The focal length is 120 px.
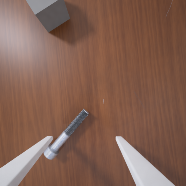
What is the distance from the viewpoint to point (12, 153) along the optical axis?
0.18 metres

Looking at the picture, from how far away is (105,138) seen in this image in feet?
0.57

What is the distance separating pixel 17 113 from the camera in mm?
178

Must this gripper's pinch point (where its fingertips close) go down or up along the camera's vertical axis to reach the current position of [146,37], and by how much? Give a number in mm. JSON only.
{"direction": "up", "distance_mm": 140}

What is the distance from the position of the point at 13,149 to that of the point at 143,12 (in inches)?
11.21

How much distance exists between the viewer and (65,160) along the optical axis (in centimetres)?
17.5

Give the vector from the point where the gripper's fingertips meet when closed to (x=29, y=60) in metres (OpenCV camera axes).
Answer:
(-0.085, -0.107, 0.030)

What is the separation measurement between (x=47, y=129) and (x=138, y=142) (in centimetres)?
13.7

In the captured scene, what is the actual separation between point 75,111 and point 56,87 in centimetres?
4.8

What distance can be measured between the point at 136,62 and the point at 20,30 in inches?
7.23

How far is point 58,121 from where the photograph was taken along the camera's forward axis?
0.18 meters

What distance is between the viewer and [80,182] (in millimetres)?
174

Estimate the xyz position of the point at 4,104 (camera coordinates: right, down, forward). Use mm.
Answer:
(-134, 17, 179)

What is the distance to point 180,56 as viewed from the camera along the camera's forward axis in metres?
0.17

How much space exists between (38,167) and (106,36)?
0.22 metres

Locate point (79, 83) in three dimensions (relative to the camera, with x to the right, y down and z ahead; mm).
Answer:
(-20, -15, 177)

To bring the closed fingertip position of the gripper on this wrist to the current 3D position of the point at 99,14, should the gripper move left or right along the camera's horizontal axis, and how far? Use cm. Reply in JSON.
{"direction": "right", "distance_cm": 2.0}

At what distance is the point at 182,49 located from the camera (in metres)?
0.17

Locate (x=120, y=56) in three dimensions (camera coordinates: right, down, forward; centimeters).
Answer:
(4.2, -5.5, 17.7)

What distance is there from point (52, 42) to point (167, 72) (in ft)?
0.58

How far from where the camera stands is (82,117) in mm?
161

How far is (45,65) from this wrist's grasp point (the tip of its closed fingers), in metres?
0.12
